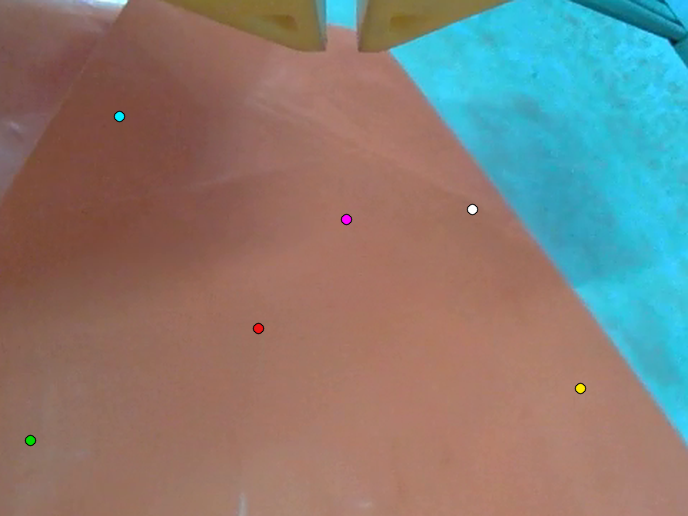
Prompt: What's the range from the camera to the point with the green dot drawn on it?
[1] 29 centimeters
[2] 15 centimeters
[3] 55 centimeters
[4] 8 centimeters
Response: 4

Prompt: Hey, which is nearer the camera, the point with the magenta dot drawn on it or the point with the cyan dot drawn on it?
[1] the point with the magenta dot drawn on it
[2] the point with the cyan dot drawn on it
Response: 2

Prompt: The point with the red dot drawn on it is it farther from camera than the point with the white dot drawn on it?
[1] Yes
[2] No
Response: 2

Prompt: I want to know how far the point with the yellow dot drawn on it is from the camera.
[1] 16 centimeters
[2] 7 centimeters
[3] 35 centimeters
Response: 1

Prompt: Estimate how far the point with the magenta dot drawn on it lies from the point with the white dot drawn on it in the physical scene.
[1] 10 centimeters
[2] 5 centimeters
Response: 2

